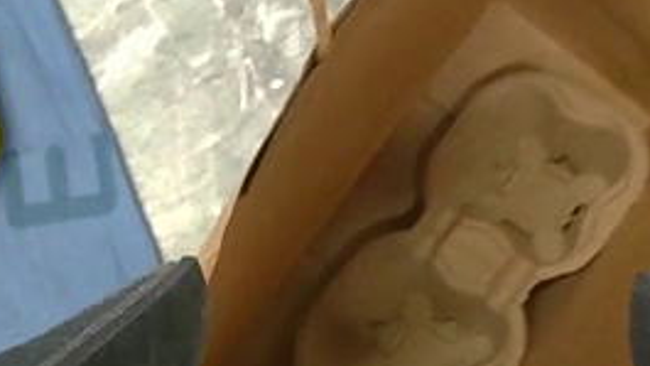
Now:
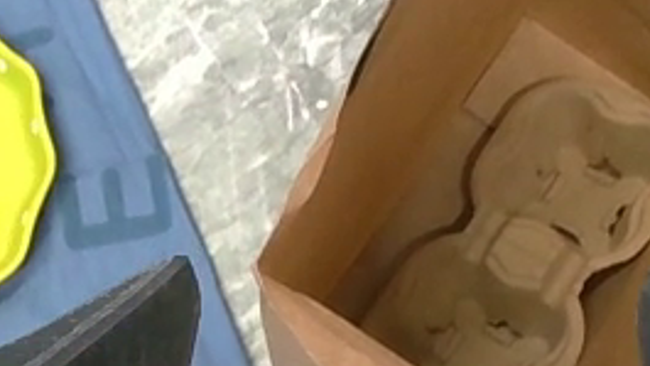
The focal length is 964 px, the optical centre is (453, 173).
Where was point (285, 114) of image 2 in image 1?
[239, 92]
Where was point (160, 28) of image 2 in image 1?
out of view
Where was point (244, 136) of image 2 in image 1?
[194, 114]
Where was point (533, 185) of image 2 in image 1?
[489, 178]
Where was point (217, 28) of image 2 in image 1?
out of view
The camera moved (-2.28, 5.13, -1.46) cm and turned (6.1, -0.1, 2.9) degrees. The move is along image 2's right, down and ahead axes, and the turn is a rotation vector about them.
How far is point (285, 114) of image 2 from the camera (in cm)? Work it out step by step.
In image 1: (239, 92)
Lens distortion: small
Corrected for the turn = (239, 92) rotated by (-6.1, 0.1, -2.9) degrees = (240, 206)
Shift in y = 206 - 114 = 92 px
Pixels from centre = 206 - 173 = 33 px
Depth = (focal length × move down - pixels from centre × move ahead) / shift = (964 × 5.13 - 33 × (-1.46)) / 92 = (4945.32 - (-48.18)) / 92 = 4993.5 / 92 = 54.3 cm
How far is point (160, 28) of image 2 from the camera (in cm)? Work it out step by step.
In image 1: out of view, so can't triangulate
Depth ≈ 54.4 cm
